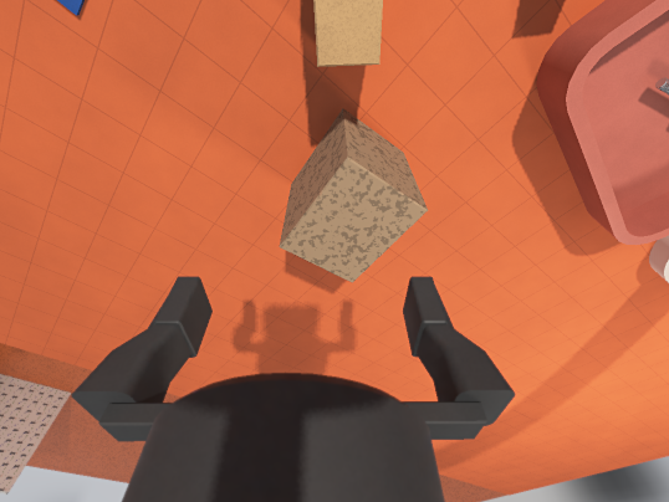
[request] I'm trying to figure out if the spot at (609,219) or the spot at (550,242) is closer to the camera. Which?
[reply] the spot at (609,219)
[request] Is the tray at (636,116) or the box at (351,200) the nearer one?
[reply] the box
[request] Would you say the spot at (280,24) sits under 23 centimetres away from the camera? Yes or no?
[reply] yes
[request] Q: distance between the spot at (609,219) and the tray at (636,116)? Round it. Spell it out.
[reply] seven centimetres
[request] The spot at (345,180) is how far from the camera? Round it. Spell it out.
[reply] fifteen centimetres
